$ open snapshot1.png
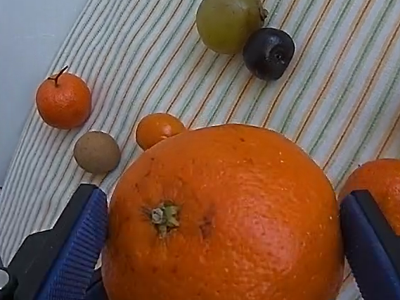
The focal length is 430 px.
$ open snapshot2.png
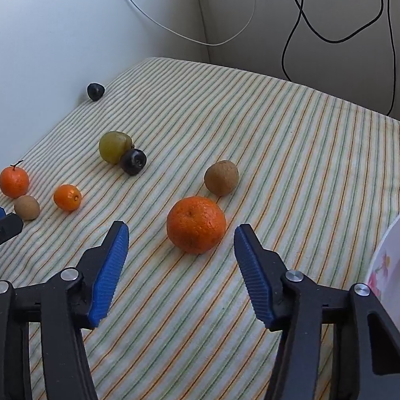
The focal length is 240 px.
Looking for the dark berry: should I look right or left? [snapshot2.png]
left
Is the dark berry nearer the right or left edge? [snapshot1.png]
right
